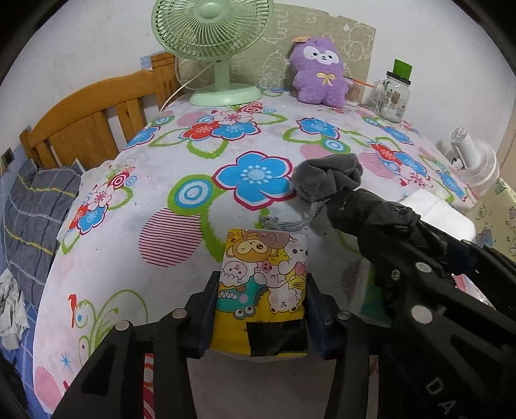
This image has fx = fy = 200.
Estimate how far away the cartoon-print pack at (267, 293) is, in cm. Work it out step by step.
Physical size ≈ 4.5 cm
Endpoints: (218, 288), (304, 298)
Size in pixels = √((304 - 218)² + (298 - 288)²) = 87 px
Depth = focal length · physical size / size in pixels = 200 · 4.5 / 87 = 10.3 cm
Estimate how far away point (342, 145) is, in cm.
26.1
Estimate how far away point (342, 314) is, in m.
0.074
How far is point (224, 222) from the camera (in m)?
0.161
